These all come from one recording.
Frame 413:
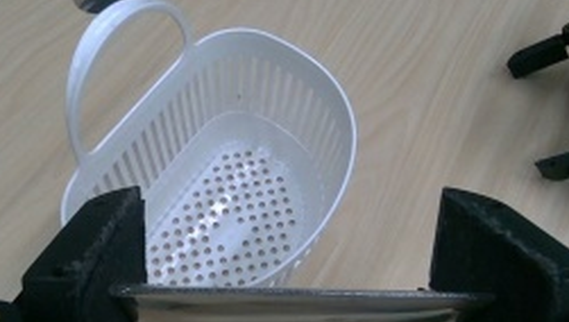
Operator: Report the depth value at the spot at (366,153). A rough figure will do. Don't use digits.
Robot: thirty-seven centimetres
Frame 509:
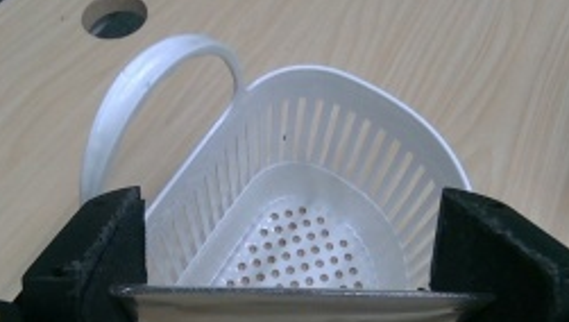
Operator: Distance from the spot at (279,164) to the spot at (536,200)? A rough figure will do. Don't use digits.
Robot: sixteen centimetres
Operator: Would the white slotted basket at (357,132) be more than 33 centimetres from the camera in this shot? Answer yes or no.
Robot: no
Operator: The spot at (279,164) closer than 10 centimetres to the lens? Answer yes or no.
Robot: no
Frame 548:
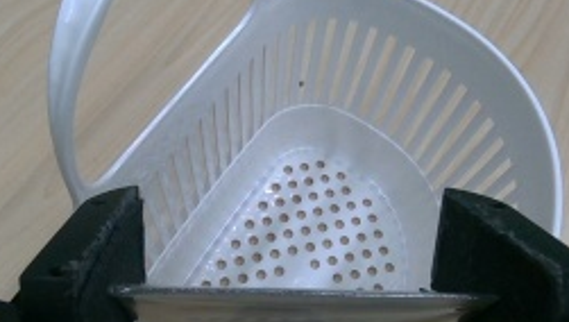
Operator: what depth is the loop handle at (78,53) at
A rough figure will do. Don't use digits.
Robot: ten centimetres
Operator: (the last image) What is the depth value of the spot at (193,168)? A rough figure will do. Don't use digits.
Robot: eighteen centimetres
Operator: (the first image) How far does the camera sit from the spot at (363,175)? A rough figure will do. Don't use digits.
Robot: thirty-six centimetres
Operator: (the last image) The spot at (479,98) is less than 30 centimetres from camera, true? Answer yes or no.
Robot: yes
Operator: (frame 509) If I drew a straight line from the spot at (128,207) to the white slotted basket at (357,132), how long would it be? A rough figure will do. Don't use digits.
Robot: sixteen centimetres
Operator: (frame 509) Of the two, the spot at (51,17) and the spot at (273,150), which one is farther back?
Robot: the spot at (51,17)
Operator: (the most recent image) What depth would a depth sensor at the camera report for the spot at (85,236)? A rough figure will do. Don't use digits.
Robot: eight centimetres
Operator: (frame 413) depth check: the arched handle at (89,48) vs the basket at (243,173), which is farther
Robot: the basket
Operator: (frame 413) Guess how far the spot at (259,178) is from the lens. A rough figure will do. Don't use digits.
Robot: thirty-five centimetres
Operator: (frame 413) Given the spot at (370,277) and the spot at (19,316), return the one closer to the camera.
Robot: the spot at (19,316)
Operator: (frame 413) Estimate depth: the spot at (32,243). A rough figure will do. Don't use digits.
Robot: thirty-one centimetres
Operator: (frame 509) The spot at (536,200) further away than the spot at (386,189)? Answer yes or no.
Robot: yes
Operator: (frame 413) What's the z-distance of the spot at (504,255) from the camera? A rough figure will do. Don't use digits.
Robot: eight centimetres
